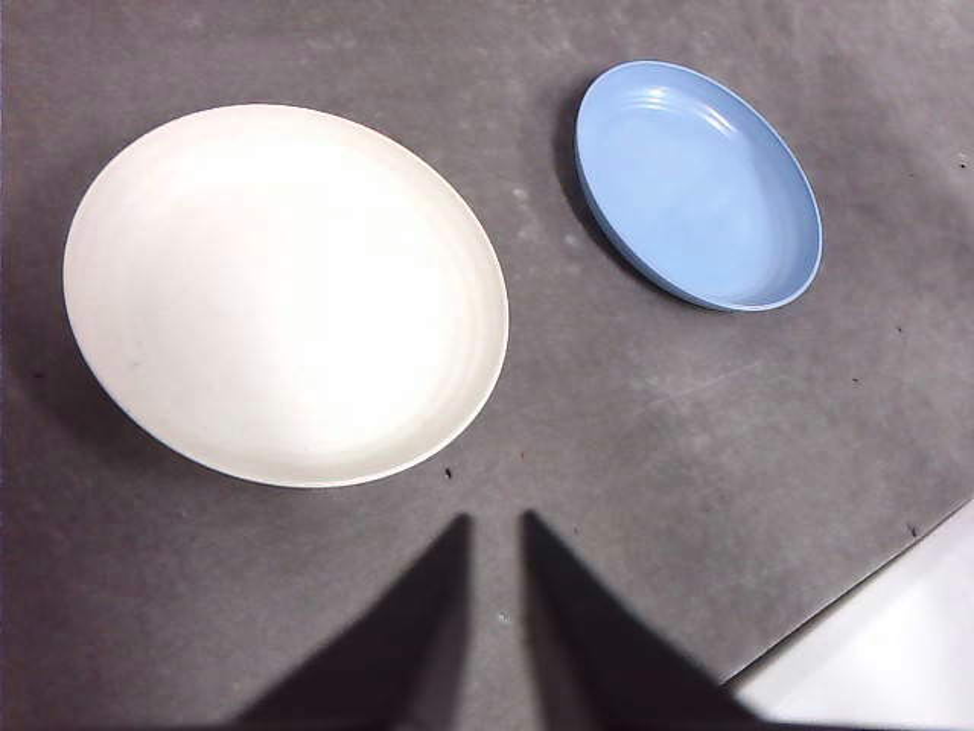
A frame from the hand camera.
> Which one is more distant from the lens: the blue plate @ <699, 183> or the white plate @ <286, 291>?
The blue plate
